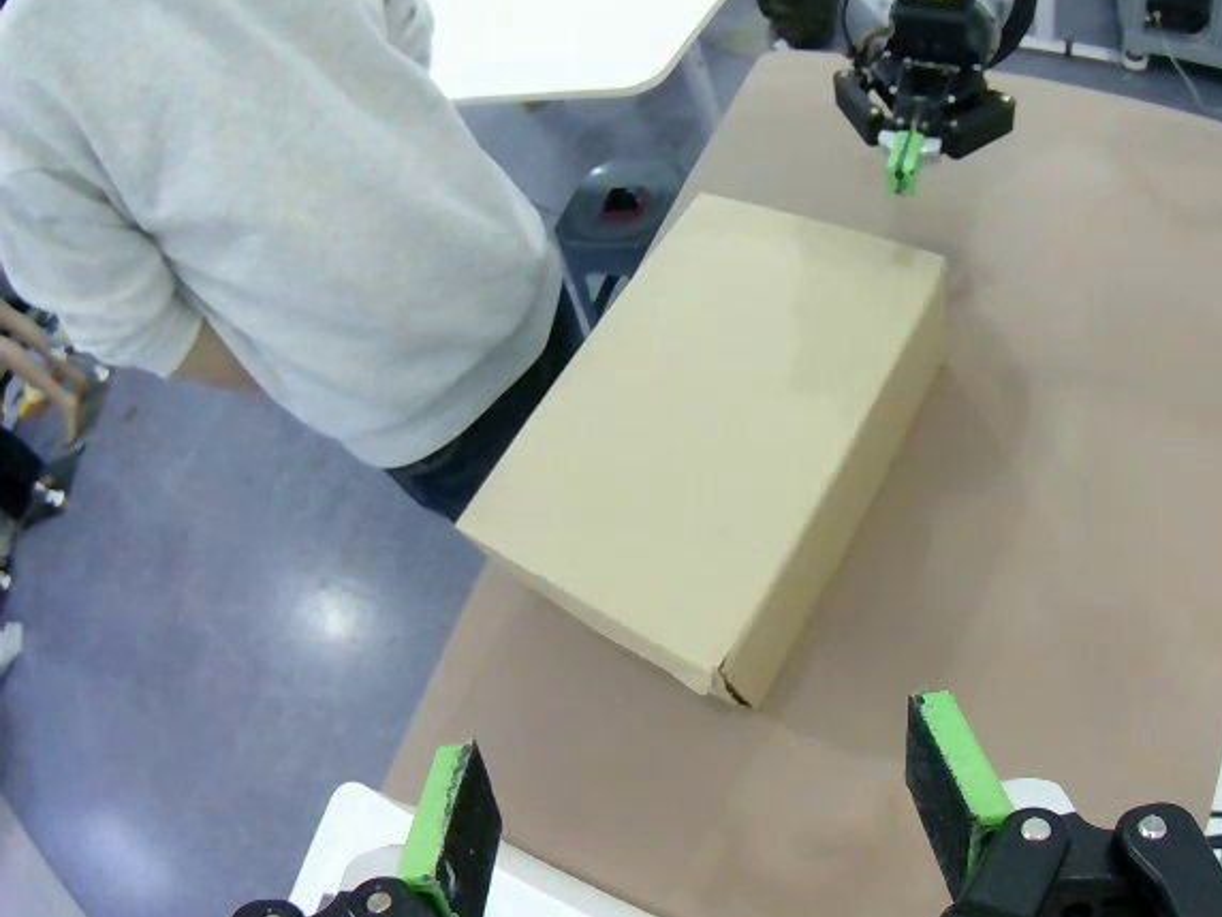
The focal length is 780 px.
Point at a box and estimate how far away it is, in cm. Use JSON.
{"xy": [680, 494], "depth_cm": 48.7}
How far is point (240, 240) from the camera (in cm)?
48.0
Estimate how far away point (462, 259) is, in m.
0.626
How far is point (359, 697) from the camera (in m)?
1.723
